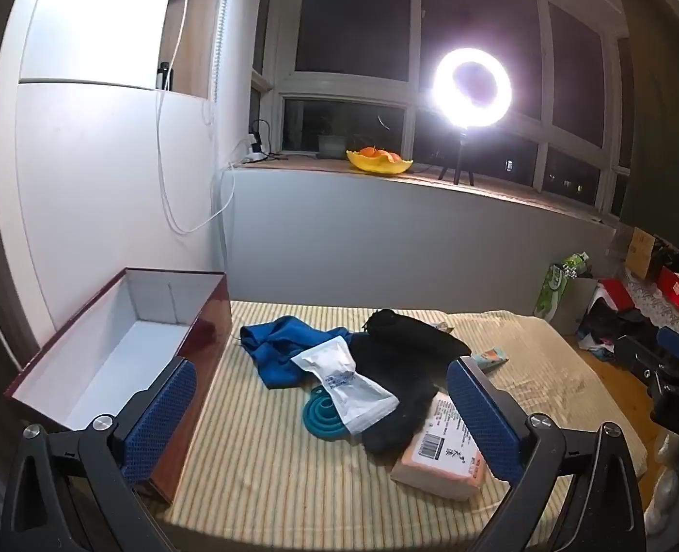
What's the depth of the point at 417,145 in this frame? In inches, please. around 56.2 inches
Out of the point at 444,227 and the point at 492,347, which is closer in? the point at 492,347
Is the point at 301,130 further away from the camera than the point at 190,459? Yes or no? yes
